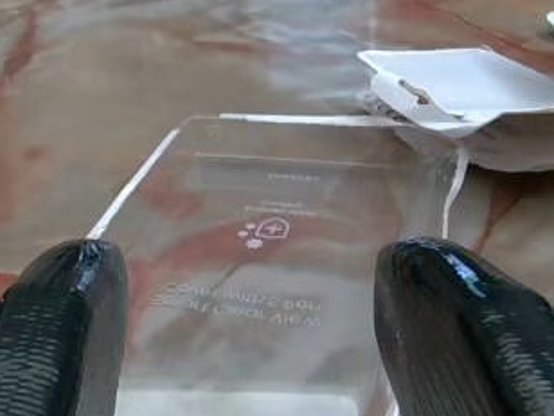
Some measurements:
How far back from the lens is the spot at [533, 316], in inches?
roughly 3.0 inches
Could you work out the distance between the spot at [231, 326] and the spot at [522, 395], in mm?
roughly 143 millimetres
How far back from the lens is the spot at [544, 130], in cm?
roughly 24.3 centimetres
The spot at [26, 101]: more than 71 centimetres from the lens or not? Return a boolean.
false
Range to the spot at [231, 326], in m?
roughly 0.204 metres
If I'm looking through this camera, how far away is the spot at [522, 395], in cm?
roughly 6.6 centimetres
